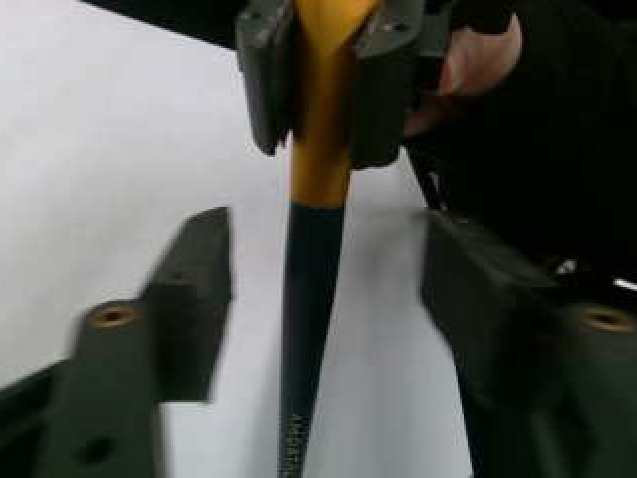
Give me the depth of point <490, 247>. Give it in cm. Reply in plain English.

Point <490, 247> is at a depth of 9.2 cm.

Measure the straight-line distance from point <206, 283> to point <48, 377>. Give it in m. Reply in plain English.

From point <206, 283> to point <48, 377> it is 0.029 m.

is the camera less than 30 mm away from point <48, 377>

no

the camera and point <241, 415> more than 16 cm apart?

yes

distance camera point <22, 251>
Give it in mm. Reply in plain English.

The camera sees point <22, 251> at a depth of 222 mm.

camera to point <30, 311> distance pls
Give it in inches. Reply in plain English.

Point <30, 311> has a depth from the camera of 7.9 in.

